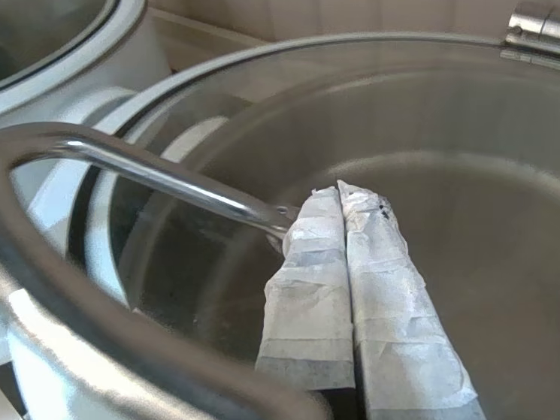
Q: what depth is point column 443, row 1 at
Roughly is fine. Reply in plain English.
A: Close to 39 centimeters.
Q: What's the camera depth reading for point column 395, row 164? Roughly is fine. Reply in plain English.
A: Depth: 35 centimeters.
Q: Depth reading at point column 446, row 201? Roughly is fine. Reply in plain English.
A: I'd say 33 centimeters.
